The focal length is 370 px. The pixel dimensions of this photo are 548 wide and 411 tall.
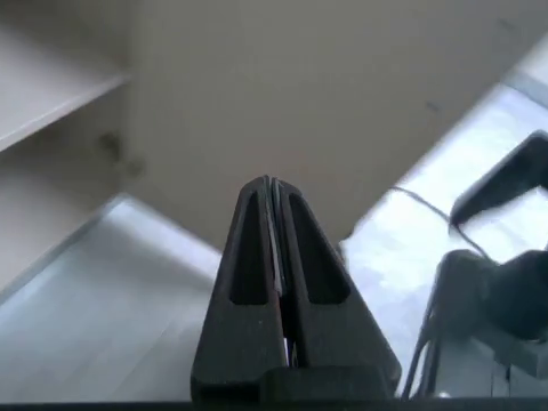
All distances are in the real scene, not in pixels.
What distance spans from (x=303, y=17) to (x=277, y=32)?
0.034m

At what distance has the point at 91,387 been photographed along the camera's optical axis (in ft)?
2.075

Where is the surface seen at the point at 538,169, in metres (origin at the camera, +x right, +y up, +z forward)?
(0.146, 0.020, 0.217)

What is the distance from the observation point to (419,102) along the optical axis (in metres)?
0.422

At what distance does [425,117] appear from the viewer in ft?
1.413

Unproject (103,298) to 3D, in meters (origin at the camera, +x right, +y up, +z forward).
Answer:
(-0.351, -0.191, 0.728)

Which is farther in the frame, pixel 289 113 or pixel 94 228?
pixel 94 228

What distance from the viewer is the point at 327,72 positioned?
43.4cm

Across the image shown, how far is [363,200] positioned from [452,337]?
217mm

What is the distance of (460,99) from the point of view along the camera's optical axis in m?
0.406

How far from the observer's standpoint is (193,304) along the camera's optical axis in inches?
32.03

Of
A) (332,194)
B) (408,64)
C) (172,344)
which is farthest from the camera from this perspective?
(172,344)

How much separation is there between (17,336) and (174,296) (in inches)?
11.88

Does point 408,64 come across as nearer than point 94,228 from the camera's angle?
Yes

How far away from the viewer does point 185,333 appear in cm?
76.6

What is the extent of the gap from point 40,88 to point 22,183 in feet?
0.940

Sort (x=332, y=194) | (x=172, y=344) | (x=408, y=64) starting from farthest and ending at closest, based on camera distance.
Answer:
1. (x=172, y=344)
2. (x=332, y=194)
3. (x=408, y=64)

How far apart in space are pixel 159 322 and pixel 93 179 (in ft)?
1.065

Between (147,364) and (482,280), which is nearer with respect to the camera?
(482,280)

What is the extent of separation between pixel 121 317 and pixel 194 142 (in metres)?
0.405

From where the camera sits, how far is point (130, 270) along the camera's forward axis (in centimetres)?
78.7

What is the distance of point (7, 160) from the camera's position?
64.4 cm

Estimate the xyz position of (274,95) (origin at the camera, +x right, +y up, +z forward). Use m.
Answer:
(-0.001, 0.140, 0.475)
